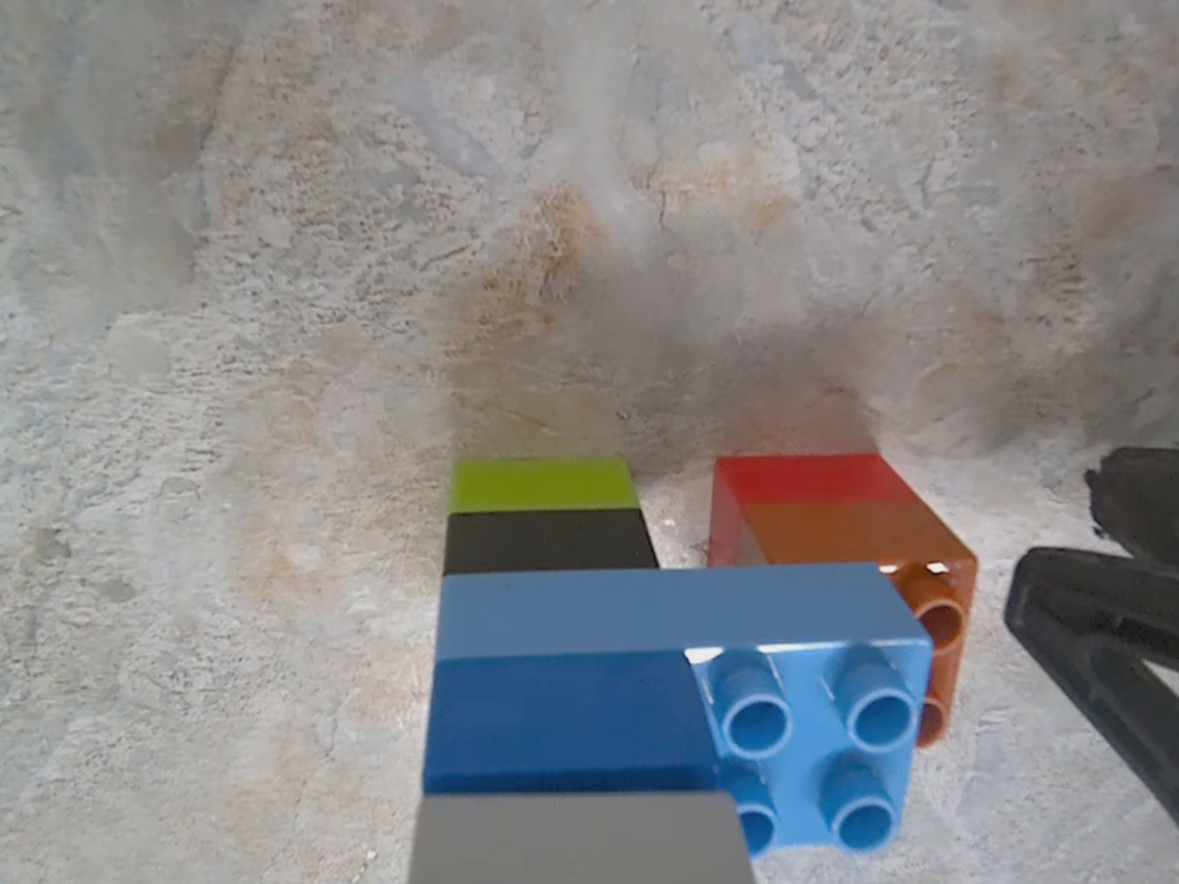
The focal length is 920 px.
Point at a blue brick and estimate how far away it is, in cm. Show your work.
Pixel: (532, 721)
Edges: (430, 724), (708, 720)
Size in pixels = √((708 - 430)² + (724 - 720)²) = 278 px
True size ≈ 3.0 cm
Depth = focal length × true size / size in pixels = 920 × 3.0 / 278 = 9.9 cm
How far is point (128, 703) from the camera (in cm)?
17.2
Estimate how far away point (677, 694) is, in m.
0.103
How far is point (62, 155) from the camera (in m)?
0.136
